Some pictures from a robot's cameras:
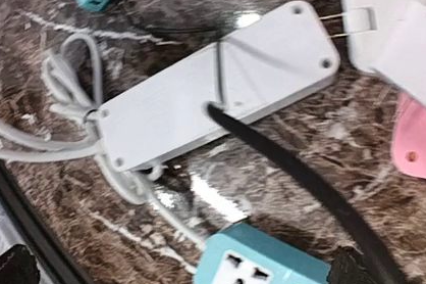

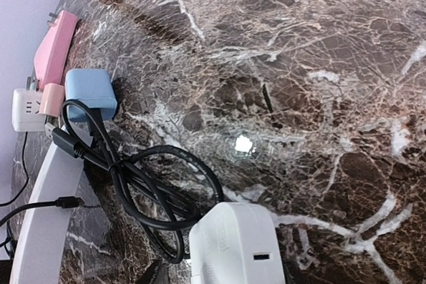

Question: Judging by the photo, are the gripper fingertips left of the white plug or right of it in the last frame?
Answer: right

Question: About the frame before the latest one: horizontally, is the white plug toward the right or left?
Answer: right

